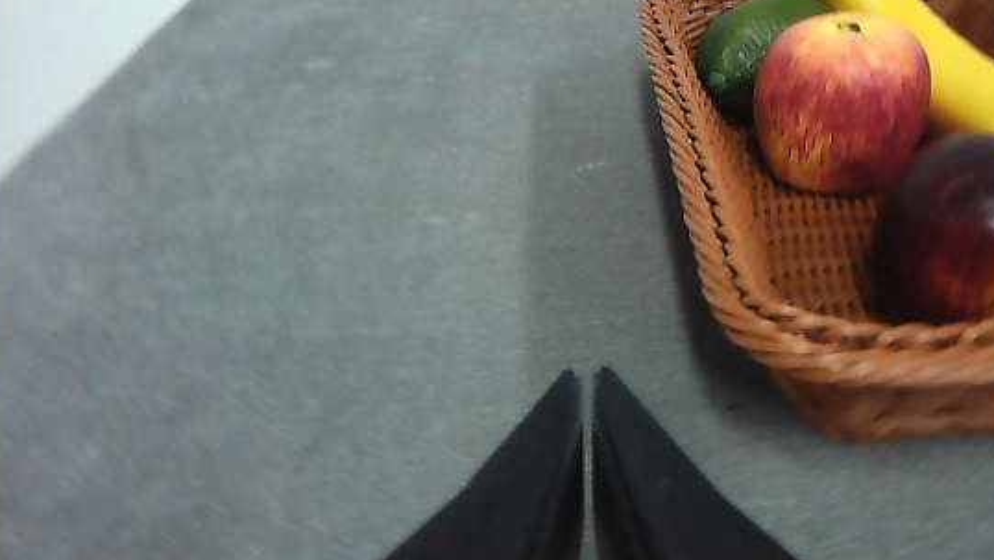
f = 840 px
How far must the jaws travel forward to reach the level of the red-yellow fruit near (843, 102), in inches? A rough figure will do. Around 8 inches to go.
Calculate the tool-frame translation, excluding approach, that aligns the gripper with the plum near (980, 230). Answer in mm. Move 114 millimeters right and 26 millimeters down.
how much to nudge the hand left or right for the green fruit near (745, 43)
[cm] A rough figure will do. Close to 7 centimeters right.
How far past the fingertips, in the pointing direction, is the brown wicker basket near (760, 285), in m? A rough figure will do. About 0.10 meters, forward only.
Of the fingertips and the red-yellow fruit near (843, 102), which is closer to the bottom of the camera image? The fingertips are nearer the bottom of the camera image than the red-yellow fruit near (843, 102).
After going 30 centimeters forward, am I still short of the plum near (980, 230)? nope
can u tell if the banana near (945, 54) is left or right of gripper That's right.
